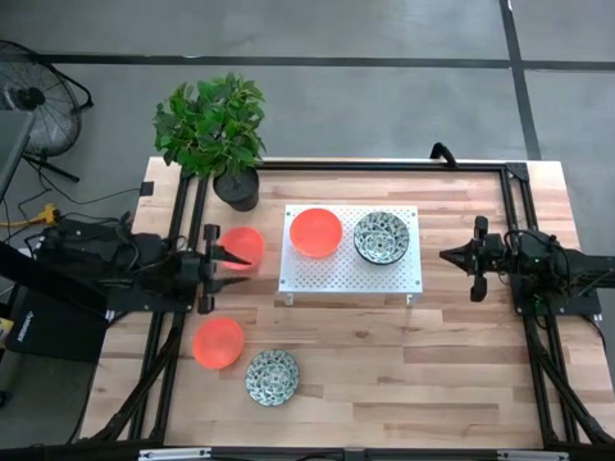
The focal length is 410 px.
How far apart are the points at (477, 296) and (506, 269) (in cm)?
8.9
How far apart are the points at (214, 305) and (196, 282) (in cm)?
11.5
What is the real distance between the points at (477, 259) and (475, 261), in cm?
1.1
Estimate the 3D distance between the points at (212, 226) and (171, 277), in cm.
13.3
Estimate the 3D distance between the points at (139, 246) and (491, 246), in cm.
67.8
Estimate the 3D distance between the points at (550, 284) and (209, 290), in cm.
72.8
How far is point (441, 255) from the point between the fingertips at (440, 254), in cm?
0.6
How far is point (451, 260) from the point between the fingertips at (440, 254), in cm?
2.9
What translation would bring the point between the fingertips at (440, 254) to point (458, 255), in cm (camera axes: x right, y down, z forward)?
3.5, 0.2, -2.1
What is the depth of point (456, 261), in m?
0.91
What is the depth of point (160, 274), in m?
0.81
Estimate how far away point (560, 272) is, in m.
0.84
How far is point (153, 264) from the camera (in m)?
0.76
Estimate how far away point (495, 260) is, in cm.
82.1
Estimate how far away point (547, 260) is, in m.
0.84
